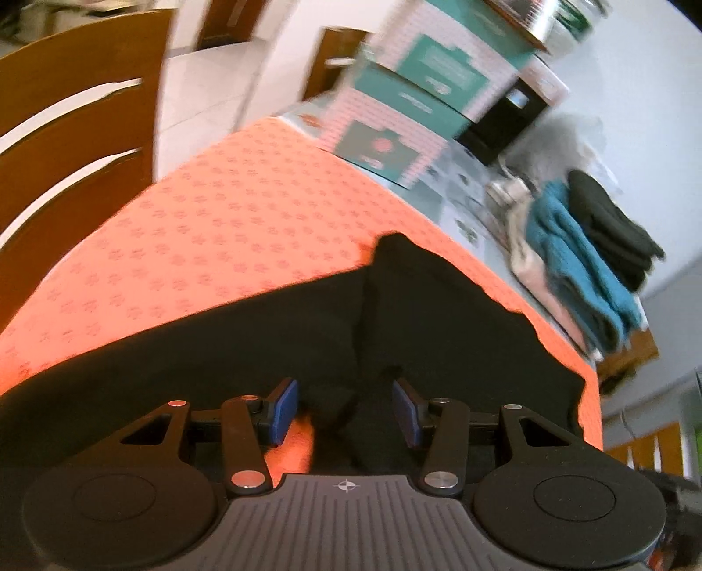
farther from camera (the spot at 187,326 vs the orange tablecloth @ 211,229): the orange tablecloth @ 211,229
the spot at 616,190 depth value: 57 cm
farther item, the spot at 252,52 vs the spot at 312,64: the spot at 252,52
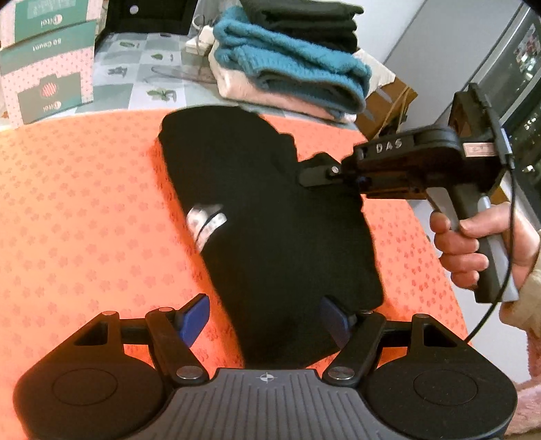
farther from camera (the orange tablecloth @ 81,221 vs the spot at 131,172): the spot at 131,172
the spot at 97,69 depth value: 39 cm
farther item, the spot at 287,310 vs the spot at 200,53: the spot at 200,53
